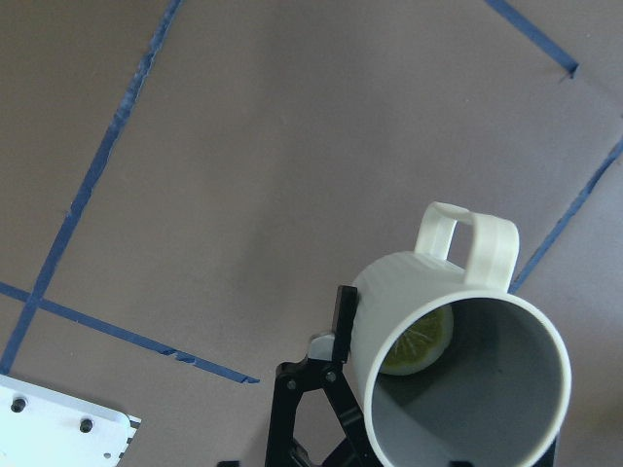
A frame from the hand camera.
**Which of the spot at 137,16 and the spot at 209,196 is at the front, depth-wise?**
the spot at 137,16

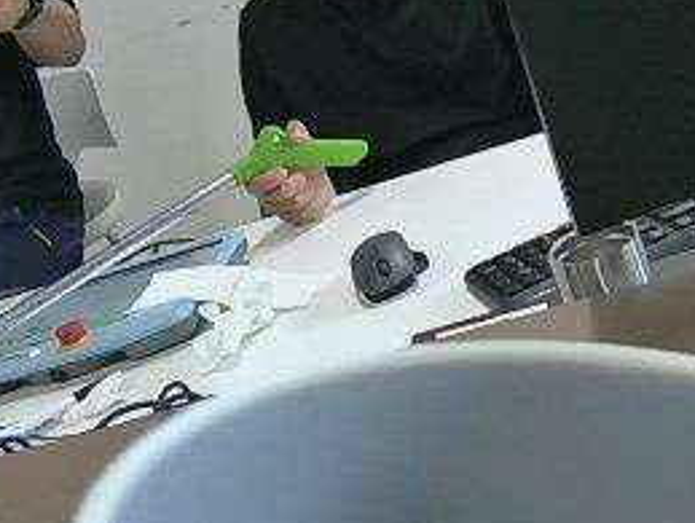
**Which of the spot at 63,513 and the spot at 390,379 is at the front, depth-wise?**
the spot at 390,379

